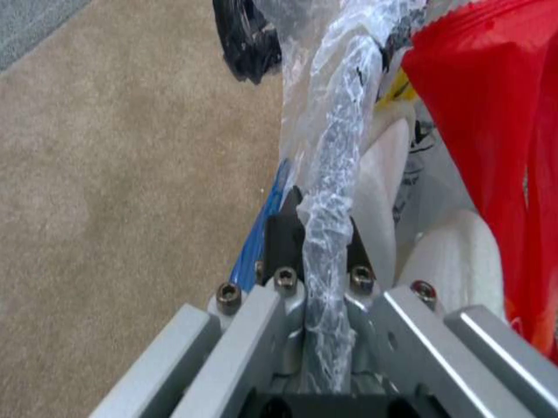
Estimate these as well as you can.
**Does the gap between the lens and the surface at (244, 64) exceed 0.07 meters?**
Yep.

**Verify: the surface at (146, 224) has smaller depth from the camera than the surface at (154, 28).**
Yep.

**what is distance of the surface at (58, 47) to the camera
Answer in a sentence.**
In camera coordinates, the surface at (58, 47) has a depth of 0.536 meters.

